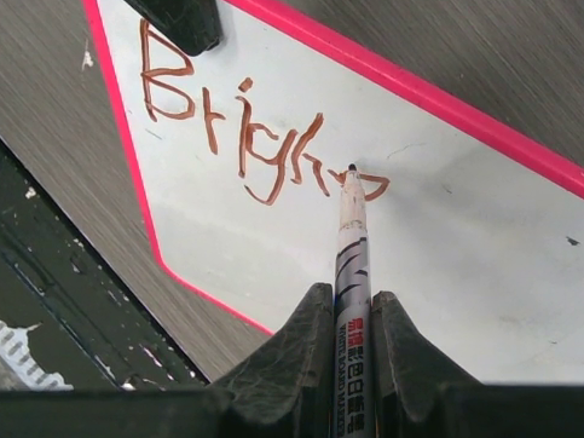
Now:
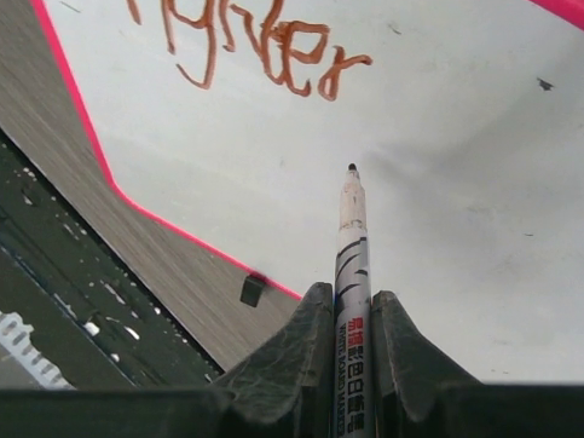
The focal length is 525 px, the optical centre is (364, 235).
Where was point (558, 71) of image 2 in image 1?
[582, 234]
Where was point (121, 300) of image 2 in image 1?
[158, 363]
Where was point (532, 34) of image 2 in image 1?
[563, 208]
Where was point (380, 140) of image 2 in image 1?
[424, 260]
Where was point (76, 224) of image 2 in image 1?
[120, 291]
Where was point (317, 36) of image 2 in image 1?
[377, 184]
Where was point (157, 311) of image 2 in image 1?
[192, 374]
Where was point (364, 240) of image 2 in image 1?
moved
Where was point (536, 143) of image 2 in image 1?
[562, 279]
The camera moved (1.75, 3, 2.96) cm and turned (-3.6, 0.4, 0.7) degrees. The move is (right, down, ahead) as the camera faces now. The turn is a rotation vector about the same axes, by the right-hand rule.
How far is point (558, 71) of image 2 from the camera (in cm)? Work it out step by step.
Match in image 1: (582, 234)
Lens distortion: small
Corrected for the turn = (582, 234) rotated by (3.6, -0.4, -0.7) degrees = (578, 198)
Disparity in y = 198 - 71 = 127 px
Pixels from centre = 198 - 235 = -37 px
Depth = (focal length · move down - pixels from centre · move ahead) / disparity = (525 · 3 - (-37) · 2.96) / 127 = (1575 - (-109.52)) / 127 = 1684.52 / 127 = 13.3 cm
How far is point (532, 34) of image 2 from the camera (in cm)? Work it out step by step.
Match in image 1: (563, 208)
Lens distortion: small
Corrected for the turn = (563, 208) rotated by (3.6, -0.4, -0.7) degrees = (559, 172)
Disparity in y = 172 - 34 = 138 px
Pixels from centre = 172 - 235 = -63 px
Depth = (focal length · move down - pixels from centre · move ahead) / disparity = (525 · 3 - (-63) · 2.96) / 138 = (1575 - (-186.48)) / 138 = 1761.48 / 138 = 12.8 cm
